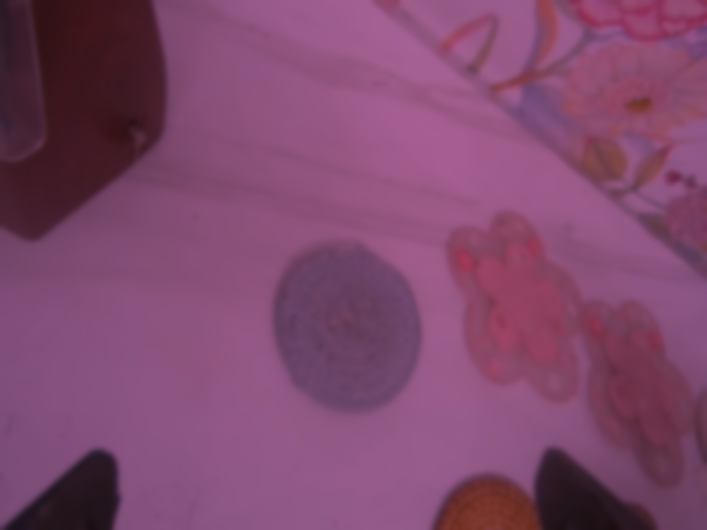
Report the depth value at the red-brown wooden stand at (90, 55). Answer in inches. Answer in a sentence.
The camera sees the red-brown wooden stand at (90, 55) at a depth of 6.9 inches.
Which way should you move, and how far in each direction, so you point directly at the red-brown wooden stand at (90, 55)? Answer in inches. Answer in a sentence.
The lateral and vertical move bringing the gripper in line with the red-brown wooden stand at (90, 55) is 3.7 inches left and 2.7 inches up.
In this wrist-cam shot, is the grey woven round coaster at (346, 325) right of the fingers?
Yes.
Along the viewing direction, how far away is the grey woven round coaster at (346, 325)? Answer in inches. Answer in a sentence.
The grey woven round coaster at (346, 325) is at a depth of 11.3 inches.
